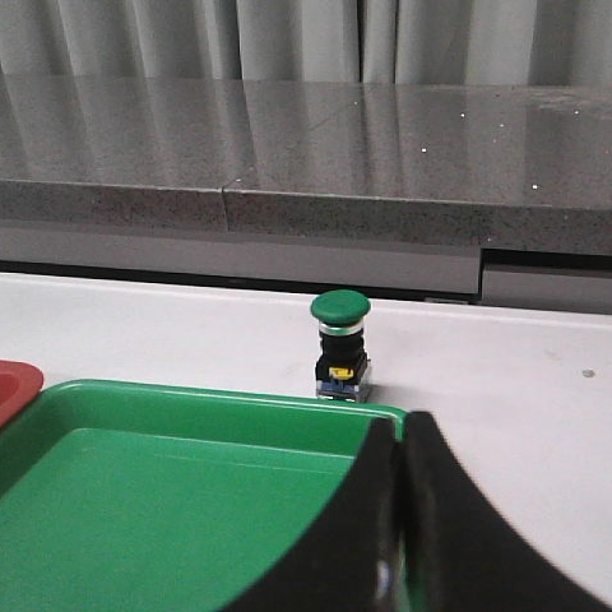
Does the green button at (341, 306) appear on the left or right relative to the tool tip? left
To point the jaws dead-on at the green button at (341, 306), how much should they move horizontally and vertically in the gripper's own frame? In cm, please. 3.9 centimeters left / 7.7 centimeters down
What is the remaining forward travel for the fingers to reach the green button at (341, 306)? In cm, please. around 27.0 centimeters
